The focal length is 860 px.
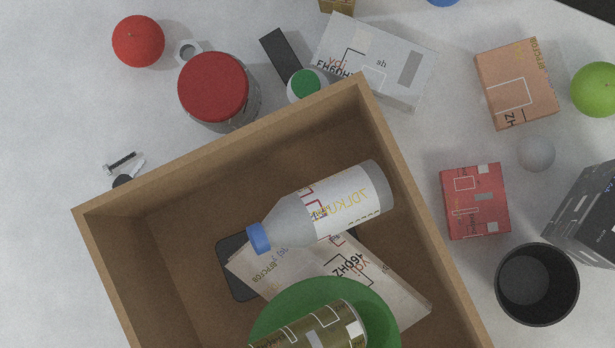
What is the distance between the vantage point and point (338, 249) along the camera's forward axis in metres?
0.891

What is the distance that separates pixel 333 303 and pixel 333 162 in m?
0.233

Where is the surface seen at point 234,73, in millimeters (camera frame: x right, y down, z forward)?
(-78, -108, 921)

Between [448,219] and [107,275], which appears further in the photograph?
[448,219]

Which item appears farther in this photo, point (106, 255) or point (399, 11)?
point (399, 11)

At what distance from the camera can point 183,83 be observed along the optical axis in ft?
3.035

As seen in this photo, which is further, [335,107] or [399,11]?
[399,11]

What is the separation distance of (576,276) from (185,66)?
0.469 meters

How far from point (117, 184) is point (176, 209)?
0.078 meters

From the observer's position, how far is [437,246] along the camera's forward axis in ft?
2.537

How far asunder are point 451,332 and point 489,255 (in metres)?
0.098

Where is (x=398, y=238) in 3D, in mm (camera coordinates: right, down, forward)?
(105, 75, 992)

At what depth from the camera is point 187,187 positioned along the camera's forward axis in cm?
93.9

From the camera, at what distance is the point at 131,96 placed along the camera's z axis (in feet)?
3.381

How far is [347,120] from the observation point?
1003 mm

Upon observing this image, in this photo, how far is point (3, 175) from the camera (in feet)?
3.402

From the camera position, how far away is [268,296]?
3.099ft

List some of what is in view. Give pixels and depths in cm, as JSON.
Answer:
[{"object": "jar", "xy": [219, 91], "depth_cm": 92.1}, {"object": "box", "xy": [378, 59], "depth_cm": 93.9}]
